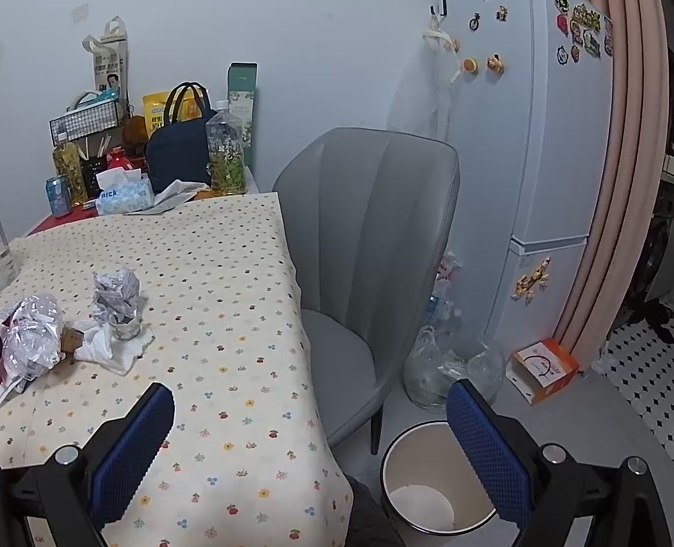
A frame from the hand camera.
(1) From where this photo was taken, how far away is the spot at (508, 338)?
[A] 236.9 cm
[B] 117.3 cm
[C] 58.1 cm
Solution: [B] 117.3 cm
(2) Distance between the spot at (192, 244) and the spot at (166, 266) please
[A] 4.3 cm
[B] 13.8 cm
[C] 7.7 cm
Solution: [C] 7.7 cm
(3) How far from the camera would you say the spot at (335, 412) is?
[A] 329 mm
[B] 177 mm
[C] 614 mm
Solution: [C] 614 mm
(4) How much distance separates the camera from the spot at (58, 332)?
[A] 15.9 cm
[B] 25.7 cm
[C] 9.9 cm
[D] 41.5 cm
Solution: [B] 25.7 cm
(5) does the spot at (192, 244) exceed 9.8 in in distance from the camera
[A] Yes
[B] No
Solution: [A] Yes
